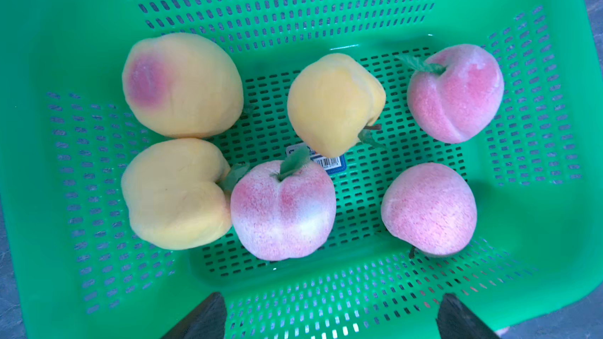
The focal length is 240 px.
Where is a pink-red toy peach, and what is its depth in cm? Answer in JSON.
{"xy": [427, 202], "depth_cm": 17.2}
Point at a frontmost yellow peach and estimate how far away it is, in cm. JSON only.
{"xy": [335, 98], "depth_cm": 16.5}
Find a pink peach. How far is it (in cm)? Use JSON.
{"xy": [281, 212], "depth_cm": 15.6}
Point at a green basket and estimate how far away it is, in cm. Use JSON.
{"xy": [331, 316], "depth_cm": 16.7}
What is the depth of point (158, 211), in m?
0.151
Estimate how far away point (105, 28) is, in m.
0.158
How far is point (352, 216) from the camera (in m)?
0.236
